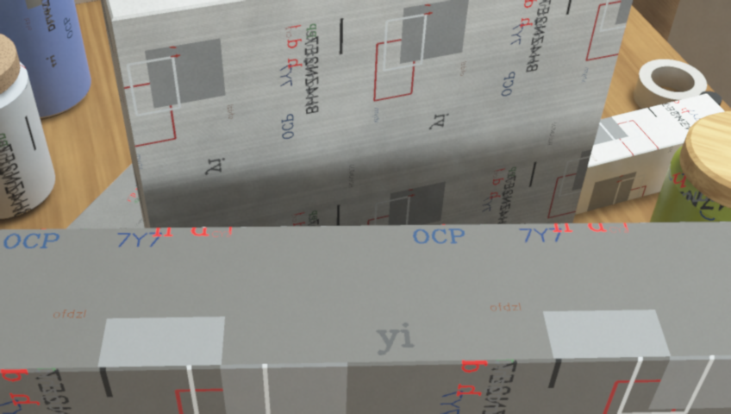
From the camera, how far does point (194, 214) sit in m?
0.355

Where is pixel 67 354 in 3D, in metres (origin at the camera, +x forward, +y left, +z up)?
(0.269, 0.086, -0.042)

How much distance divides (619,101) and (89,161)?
38.6cm

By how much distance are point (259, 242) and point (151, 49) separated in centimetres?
7.1

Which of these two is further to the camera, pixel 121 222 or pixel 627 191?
pixel 627 191

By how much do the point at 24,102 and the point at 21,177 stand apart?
4.9 cm

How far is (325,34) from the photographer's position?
318mm

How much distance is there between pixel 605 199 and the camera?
2.010 ft

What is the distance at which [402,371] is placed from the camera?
0.273m

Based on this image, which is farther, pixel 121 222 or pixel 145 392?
pixel 121 222

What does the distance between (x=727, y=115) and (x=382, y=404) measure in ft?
0.891

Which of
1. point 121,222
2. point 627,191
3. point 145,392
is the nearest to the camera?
point 145,392

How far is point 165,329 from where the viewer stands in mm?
276

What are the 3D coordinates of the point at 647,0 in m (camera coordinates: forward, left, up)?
(2.082, -0.628, 0.459)

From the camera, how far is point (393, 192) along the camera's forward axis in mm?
384

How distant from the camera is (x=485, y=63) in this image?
35.2cm

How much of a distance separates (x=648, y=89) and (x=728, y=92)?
48.9 centimetres

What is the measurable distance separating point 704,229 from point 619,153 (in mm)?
285

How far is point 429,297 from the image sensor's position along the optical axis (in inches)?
11.34

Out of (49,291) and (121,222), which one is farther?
(121,222)

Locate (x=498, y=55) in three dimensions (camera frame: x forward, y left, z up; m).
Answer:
(0.351, -0.050, 0.057)

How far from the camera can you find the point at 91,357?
0.881ft

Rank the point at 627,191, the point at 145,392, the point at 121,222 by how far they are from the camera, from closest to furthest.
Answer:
the point at 145,392, the point at 121,222, the point at 627,191
